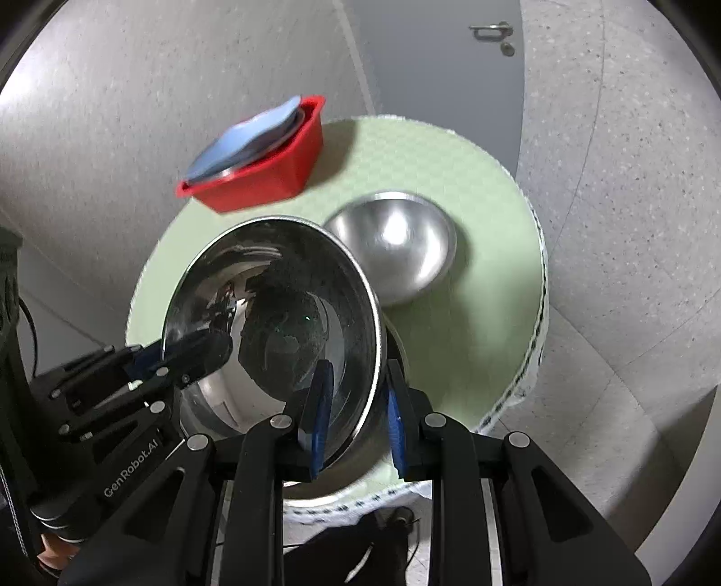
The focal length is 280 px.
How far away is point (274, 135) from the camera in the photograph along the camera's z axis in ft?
0.95

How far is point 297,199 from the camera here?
0.35 meters

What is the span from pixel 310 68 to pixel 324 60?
3.49 inches

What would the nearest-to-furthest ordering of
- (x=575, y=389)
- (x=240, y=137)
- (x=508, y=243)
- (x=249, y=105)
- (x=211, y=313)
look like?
1. (x=211, y=313)
2. (x=508, y=243)
3. (x=240, y=137)
4. (x=575, y=389)
5. (x=249, y=105)

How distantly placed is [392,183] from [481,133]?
3.102 ft

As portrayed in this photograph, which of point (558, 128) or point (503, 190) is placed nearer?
point (503, 190)

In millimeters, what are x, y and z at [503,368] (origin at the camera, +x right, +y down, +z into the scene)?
(111, 53, 184)

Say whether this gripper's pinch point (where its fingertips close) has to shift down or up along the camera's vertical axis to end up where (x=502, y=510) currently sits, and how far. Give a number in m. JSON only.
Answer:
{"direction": "down", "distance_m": 0.018}

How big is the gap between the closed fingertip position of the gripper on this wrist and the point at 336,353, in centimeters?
2.2

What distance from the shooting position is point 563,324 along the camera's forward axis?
1.01 metres

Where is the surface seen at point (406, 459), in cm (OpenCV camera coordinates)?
(1.3, 4.2, 6.4)

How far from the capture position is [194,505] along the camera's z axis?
4.1 cm

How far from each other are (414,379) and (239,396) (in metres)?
0.13

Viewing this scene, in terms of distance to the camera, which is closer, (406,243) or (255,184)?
(406,243)

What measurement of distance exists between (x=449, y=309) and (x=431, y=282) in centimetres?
2.7

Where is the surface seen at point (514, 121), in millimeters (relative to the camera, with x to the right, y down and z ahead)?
(569, -637, 730)

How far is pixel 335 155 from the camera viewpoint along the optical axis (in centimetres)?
38.5

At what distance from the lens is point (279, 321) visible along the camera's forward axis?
15.9 centimetres

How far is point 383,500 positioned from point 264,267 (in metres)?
0.18

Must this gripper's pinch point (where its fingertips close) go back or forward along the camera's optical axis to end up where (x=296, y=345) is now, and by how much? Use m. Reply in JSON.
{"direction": "forward", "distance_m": 0.026}

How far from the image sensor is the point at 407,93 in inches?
43.32

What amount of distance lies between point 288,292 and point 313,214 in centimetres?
19.5

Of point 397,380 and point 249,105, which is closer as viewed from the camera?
point 397,380

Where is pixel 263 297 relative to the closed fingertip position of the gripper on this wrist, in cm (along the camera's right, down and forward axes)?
(-5.6, -3.7, 2.9)

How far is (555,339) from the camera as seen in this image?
3.285ft

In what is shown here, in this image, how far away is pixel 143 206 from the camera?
1.03 meters

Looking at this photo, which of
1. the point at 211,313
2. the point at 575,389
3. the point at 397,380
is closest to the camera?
the point at 397,380
